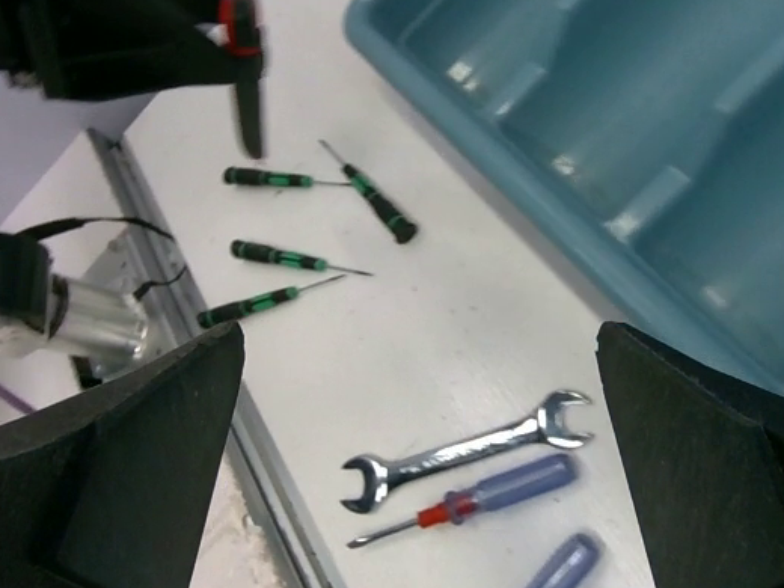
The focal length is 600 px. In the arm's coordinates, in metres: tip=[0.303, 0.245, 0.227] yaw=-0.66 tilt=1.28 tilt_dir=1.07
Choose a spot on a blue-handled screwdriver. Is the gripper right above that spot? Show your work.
Blue-handled screwdriver: pixel (554, 472)
Spot straight below the gripper: (611, 422)
Error right in the image ≈ -0.035 m
Error up in the image ≈ -0.027 m
Image right, in the arm's axes = (cos(yaw), sin(yaw)) = (cos(-0.66), sin(-0.66)) = (0.790, -0.613)
Image up, in the arm's axes = (-sin(yaw), cos(yaw)) = (0.613, 0.790)
Move = error right × image right + error up × image up = -0.035 × (0.790, -0.613) + (-0.027) × (0.613, 0.790) = (-0.044, 0.000) m
Target = tip + move = (0.303, 0.245) + (-0.044, 0.000) = (0.259, 0.245) m
Distance to move = √((-0.044)² + 0.000²) = 0.044 m
Lined up (within 0.02 m)? 0.044 ≥ 0.02, so no
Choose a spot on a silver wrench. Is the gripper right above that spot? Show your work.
Silver wrench: pixel (543, 427)
Spot straight below the gripper: (611, 422)
Error right in the image ≈ -0.041 m
Error up in the image ≈ 0.000 m
Image right, in the arm's axes = (cos(yaw), sin(yaw)) = (cos(-0.66), sin(-0.66)) = (0.790, -0.613)
Image up, in the arm's axes = (-sin(yaw), cos(yaw)) = (0.613, 0.790)
Move = error right × image right + error up × image up = -0.041 × (0.790, -0.613) + 0.000 × (0.613, 0.790) = (-0.032, 0.025) m
Target = tip + move = (0.303, 0.245) + (-0.032, 0.025) = (0.271, 0.270) m
Distance to move = √((-0.032)² + 0.025²) = 0.041 m
Lined up (within 0.02 m)? 0.041 ≥ 0.02, so no
